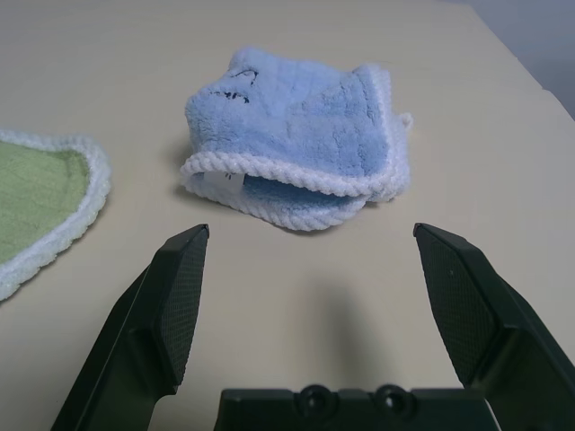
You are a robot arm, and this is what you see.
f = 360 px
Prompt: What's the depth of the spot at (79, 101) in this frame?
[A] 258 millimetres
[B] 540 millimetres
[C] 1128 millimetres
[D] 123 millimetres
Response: [A] 258 millimetres

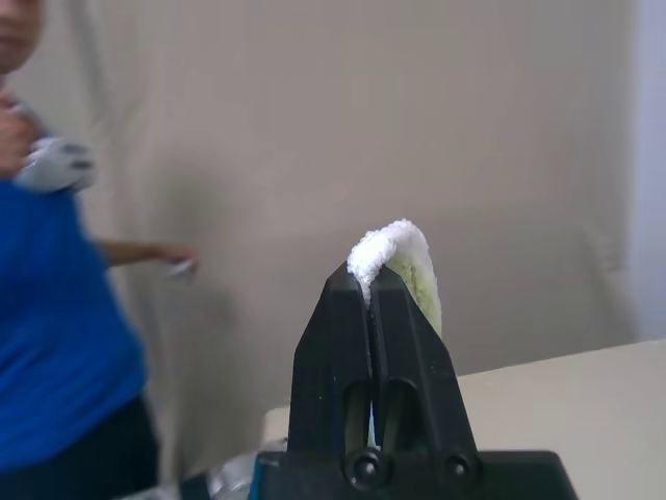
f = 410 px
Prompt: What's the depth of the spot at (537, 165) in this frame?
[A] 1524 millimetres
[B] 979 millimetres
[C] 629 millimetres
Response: [B] 979 millimetres

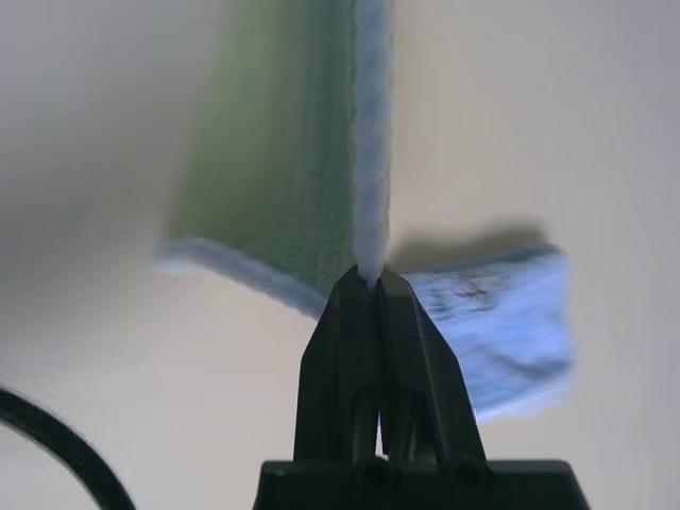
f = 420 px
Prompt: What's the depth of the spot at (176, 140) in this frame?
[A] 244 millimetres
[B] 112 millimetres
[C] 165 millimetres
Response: [A] 244 millimetres

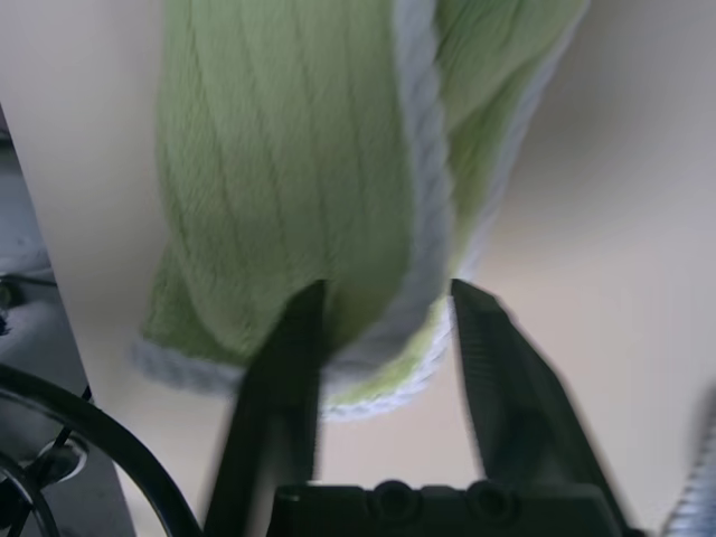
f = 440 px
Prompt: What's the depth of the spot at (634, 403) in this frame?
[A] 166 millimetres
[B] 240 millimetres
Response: [A] 166 millimetres

